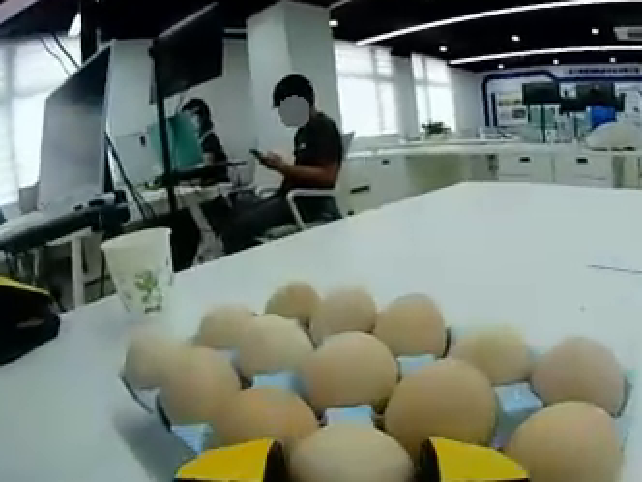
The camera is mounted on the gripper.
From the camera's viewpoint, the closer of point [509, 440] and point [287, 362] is point [509, 440].
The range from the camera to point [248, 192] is 2.39 meters.
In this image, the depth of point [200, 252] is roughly 2.26 meters.
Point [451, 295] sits 0.35 meters from the camera.
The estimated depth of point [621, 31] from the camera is 4.22 meters.
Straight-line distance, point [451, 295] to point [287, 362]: 0.21 meters.
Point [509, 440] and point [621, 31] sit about 6.77 meters from each other.
